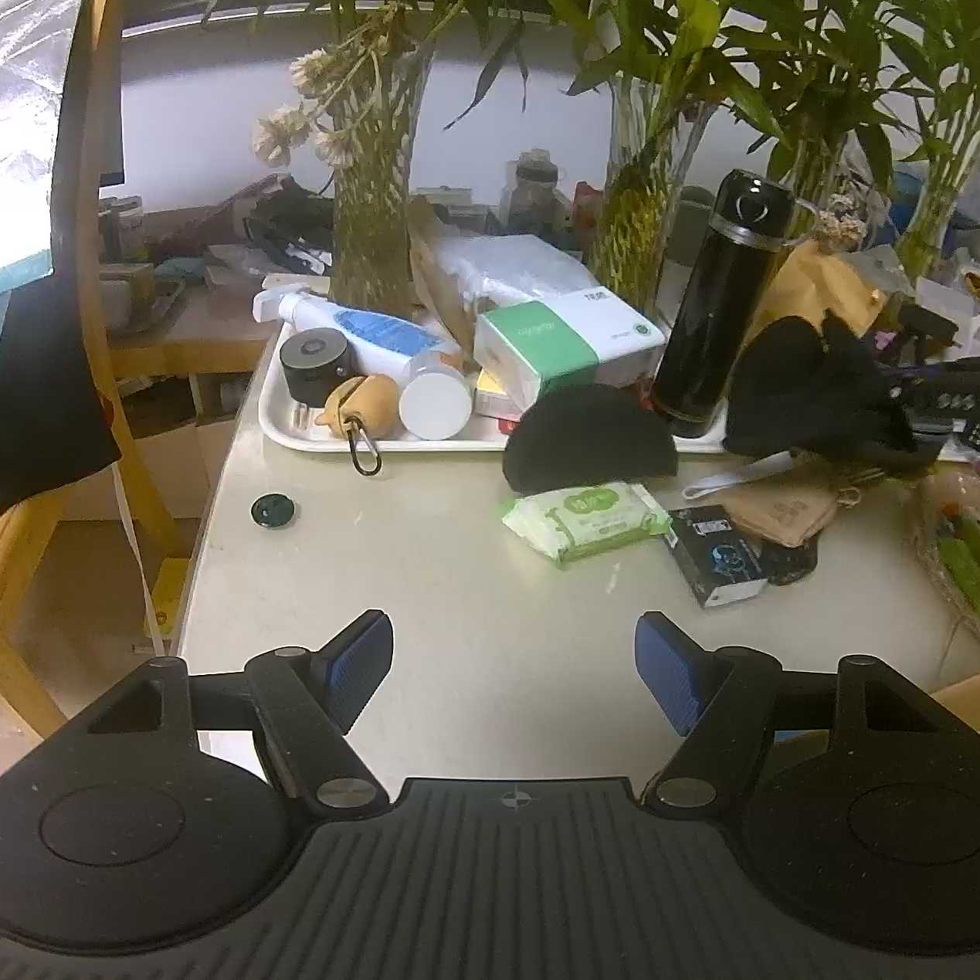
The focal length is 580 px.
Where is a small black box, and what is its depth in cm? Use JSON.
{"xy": [719, 563], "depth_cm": 36.2}
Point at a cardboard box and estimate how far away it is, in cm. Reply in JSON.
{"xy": [586, 337], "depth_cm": 43.4}
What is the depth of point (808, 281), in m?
0.481
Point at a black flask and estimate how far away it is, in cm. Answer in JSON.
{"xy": [749, 222], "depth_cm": 37.5}
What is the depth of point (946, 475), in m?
0.498
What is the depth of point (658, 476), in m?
0.459
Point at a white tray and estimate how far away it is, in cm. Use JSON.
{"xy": [277, 406], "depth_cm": 43.7}
